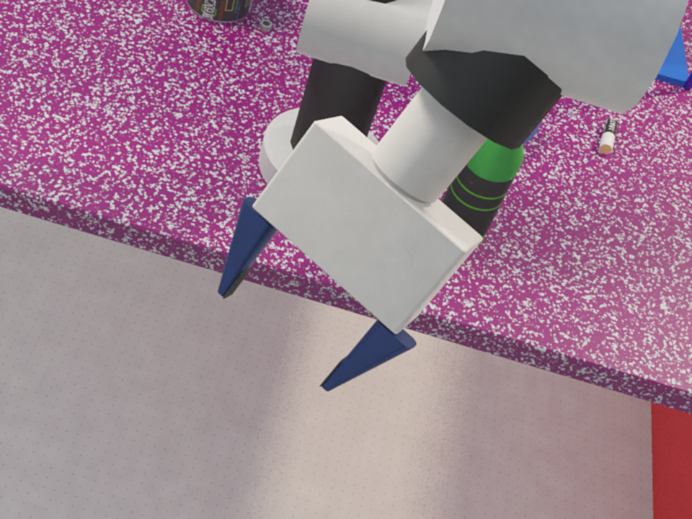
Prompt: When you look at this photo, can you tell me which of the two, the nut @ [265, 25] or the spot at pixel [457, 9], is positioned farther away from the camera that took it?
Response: the nut @ [265, 25]

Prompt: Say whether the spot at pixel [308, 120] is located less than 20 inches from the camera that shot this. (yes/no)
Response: no

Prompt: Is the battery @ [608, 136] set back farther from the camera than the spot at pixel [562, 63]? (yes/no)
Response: yes

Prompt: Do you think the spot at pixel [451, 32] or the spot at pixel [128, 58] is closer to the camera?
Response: the spot at pixel [451, 32]

